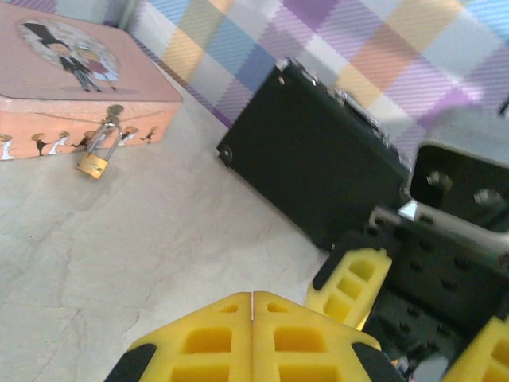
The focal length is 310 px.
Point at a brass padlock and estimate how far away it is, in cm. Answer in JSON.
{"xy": [92, 165], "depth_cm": 38.1}
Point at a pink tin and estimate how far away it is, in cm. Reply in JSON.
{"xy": [67, 68], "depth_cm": 36.8}
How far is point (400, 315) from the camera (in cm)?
17.5
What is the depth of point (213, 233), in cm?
45.2
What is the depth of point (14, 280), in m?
0.272
